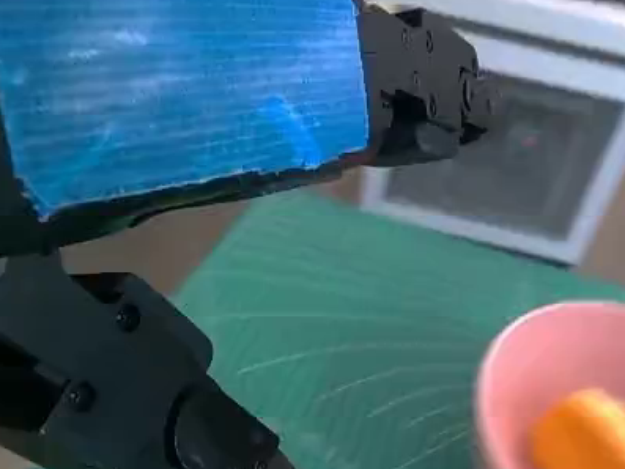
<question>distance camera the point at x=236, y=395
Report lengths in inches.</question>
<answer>16.1 in.</answer>
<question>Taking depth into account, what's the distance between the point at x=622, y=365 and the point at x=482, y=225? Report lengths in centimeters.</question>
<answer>99.7 cm.</answer>
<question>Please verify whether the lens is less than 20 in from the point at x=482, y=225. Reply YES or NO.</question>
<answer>NO.</answer>
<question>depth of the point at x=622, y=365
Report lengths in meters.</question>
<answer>0.378 m.</answer>
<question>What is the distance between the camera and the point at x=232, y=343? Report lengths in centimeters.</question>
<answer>44.6 cm.</answer>
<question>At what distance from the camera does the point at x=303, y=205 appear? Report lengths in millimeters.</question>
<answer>589 mm.</answer>
